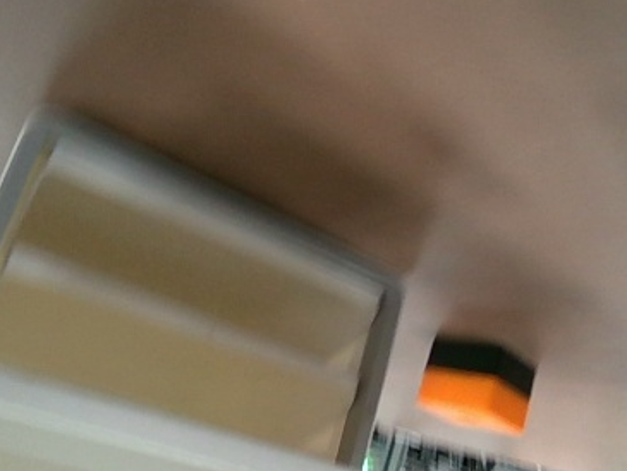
Measured from the camera, the point at 358,440 is 46.6cm away.
Measured from the camera, the point at 43,349 is 37.6cm away.
Measured from the camera, the point at 176,19 is 28.4cm away.
Measured from the camera, the point at 131,317 is 41.2cm away.
Measured from the camera, the point at 614,86 is 23.2cm away.
